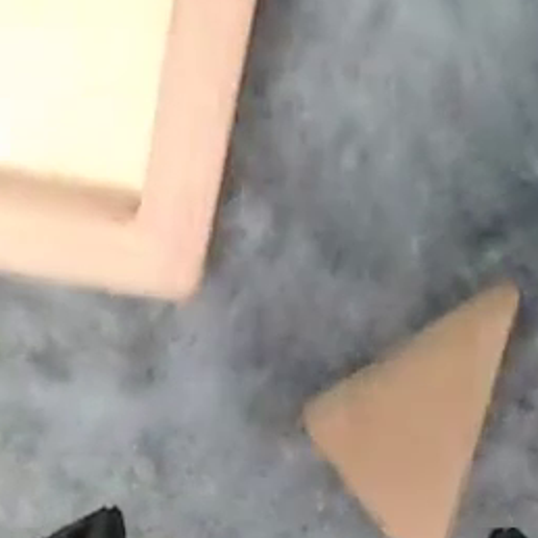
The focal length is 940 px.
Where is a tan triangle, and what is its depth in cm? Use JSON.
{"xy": [411, 432], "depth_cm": 13.6}
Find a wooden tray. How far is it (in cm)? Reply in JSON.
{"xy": [199, 144], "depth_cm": 12.1}
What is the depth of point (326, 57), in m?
0.12
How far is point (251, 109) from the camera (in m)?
0.13
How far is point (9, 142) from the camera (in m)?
0.13
